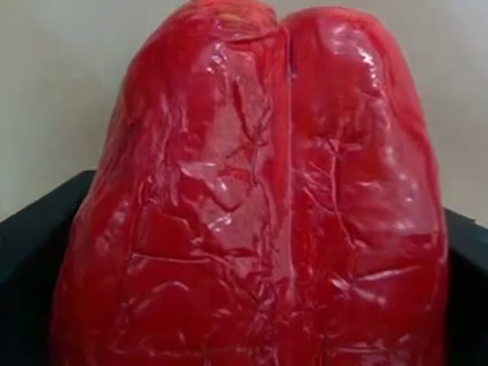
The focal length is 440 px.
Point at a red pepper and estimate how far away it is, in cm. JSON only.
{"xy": [255, 256], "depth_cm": 6.4}
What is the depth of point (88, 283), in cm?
6.5
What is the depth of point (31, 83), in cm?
12.1
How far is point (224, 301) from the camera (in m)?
0.062
